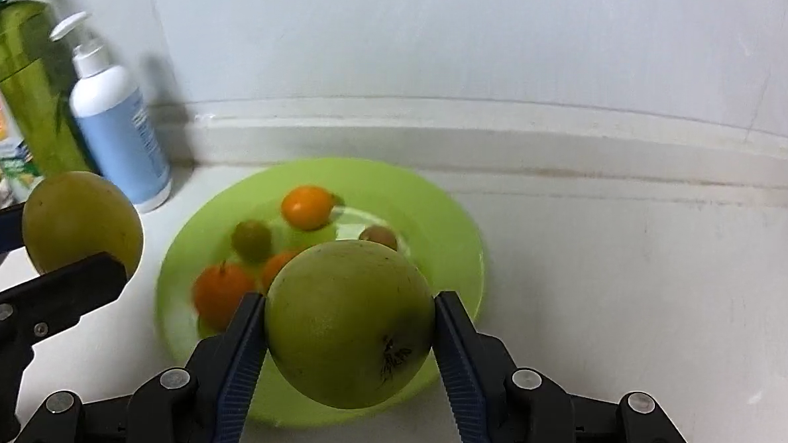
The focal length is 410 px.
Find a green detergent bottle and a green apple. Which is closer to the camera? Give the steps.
Green detergent bottle: at (18, 76), depth ≈ 23.5 cm
Green apple: at (349, 310), depth ≈ 9.6 cm
Depths: 9.6 < 23.5
Answer: green apple
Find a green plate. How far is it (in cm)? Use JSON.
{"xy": [437, 232], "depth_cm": 27.7}
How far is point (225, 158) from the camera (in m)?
0.387
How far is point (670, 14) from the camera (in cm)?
23.0
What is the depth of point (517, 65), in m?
0.294
